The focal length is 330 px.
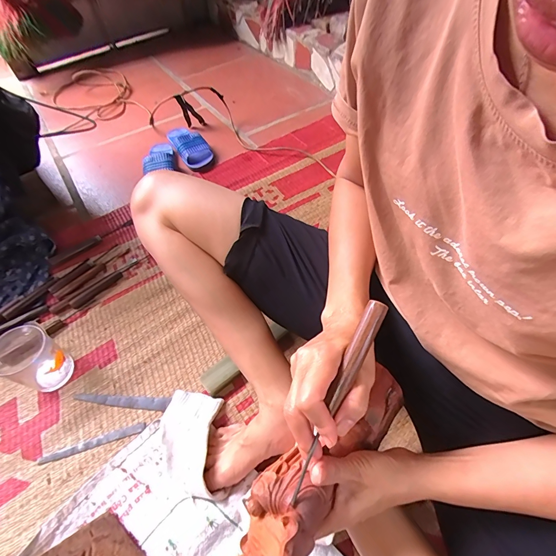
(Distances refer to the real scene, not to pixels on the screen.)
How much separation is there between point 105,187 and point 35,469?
0.704m

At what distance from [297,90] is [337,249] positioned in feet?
3.529

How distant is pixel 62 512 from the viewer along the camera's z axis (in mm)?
459

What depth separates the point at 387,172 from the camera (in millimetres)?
271

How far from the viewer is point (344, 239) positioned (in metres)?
0.400

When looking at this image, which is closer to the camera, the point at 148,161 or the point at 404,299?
the point at 404,299

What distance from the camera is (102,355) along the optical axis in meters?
0.619

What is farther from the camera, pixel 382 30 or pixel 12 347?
pixel 12 347

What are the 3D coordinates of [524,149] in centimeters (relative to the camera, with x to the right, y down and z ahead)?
(13.5, -7.1, 18.1)

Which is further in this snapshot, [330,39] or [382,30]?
[330,39]

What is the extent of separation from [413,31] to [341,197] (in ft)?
0.730

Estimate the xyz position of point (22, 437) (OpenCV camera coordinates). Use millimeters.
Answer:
(-412, 257, 533)

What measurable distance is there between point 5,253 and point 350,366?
0.817 meters

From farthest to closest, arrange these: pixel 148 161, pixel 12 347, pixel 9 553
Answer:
pixel 148 161, pixel 12 347, pixel 9 553

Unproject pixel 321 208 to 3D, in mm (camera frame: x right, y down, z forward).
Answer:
(110, -174, 832)

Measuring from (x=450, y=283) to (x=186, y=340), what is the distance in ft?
1.603

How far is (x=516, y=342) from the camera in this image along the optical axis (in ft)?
0.805

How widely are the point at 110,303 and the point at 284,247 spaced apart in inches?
16.88

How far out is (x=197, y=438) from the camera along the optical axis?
0.492 m

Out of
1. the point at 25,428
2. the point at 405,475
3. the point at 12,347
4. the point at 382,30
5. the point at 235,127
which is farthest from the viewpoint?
the point at 235,127

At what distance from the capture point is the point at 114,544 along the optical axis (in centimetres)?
43.3

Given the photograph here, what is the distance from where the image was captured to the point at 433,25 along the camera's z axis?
0.208 meters

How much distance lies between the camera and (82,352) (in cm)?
62.3
